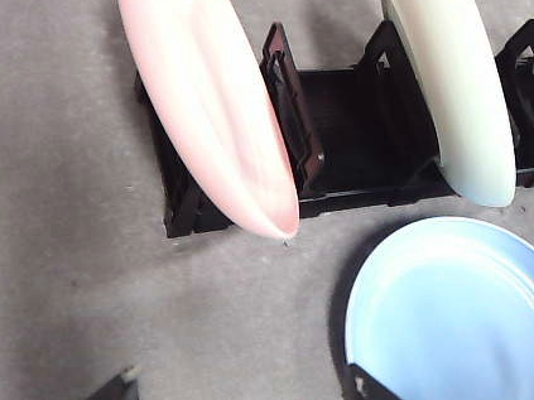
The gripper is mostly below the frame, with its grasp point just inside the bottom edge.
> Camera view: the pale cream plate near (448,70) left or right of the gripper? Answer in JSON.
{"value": "right"}
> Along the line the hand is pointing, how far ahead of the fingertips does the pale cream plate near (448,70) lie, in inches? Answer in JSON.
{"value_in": 8.2}
